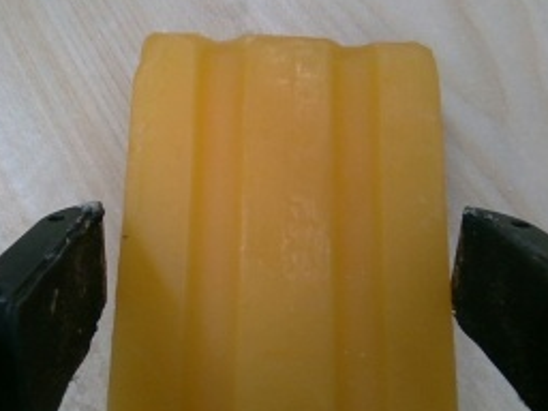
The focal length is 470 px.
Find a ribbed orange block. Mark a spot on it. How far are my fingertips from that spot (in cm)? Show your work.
Where the fingertips would meet: pixel (269, 221), depth ~ 11.2 cm
Ribbed orange block: pixel (283, 249), depth ~ 10.1 cm
Ahead = object depth - fingertip depth = 10.1 - 11.2 = -1.1 cm
Right of the fingertips ~ 0.2 cm
Down from the fingertips ~ 0.5 cm
Straight-line distance = sqrt(ahead**2 + right**2 + down**2) = sqrt((-1.1)**2 + 0.2**2 + 0.5**2) = 1.2 cm
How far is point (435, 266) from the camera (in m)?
0.10
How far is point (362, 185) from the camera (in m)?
0.10
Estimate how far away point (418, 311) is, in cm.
9.9
